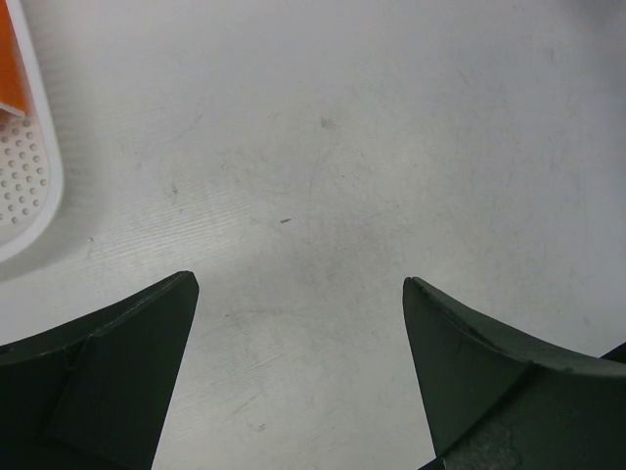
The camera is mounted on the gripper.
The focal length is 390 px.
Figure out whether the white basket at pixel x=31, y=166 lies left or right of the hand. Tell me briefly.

Left, I think.

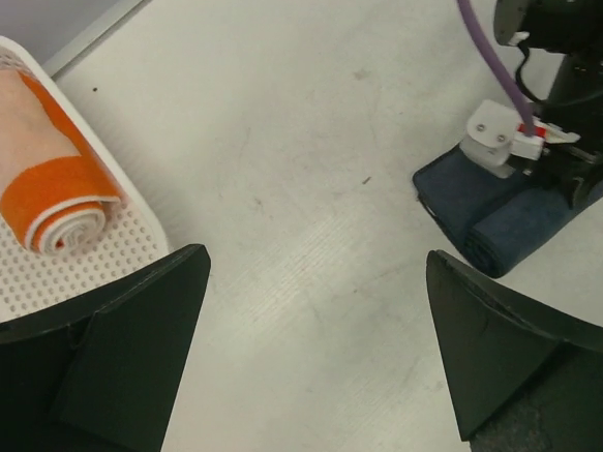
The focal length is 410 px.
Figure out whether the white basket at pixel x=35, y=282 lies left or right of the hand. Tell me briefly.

Left, I think.

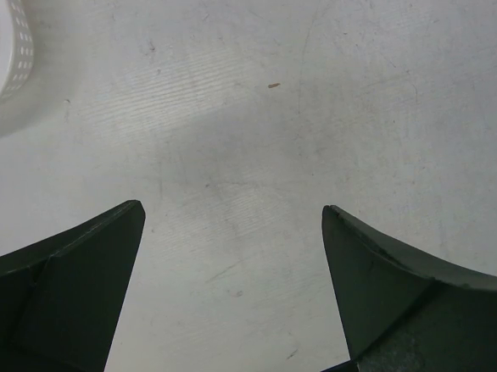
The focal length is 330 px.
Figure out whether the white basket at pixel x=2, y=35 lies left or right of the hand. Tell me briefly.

Left, I think.

